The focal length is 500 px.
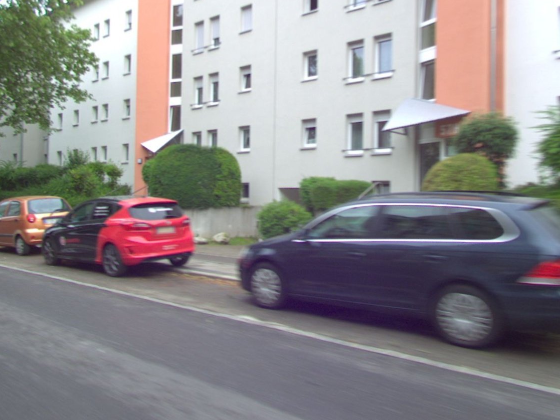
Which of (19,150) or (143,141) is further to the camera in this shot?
(19,150)

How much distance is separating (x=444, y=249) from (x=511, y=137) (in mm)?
8339

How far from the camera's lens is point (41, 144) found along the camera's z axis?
38536 mm

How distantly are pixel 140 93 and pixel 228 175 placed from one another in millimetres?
9289

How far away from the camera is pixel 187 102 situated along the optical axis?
24668mm

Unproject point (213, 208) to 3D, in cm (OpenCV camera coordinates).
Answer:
(-258, -8, 1944)

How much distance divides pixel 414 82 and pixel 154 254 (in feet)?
37.6

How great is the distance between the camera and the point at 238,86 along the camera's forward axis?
22.4 metres

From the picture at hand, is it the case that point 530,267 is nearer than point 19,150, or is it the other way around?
point 530,267

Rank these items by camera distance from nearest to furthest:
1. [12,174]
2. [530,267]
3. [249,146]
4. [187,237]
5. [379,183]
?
[530,267], [187,237], [379,183], [249,146], [12,174]

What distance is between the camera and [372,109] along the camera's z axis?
1790cm

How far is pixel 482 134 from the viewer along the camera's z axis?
12008 millimetres

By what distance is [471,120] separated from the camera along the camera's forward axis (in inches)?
493

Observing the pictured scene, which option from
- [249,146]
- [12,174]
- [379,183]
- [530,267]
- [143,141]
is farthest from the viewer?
[12,174]

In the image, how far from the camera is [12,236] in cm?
1282

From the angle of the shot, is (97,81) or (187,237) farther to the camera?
(97,81)

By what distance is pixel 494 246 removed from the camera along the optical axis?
4769 millimetres

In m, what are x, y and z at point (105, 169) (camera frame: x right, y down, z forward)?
(-9.15, -2.08, 26.03)

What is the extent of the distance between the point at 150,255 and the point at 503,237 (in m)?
6.19

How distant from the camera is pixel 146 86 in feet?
84.4

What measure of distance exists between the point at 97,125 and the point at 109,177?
7608 mm

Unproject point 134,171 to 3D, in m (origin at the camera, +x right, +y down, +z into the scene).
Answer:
(-8.69, -2.23, 29.52)

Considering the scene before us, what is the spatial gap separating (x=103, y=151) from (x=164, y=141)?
9333 millimetres
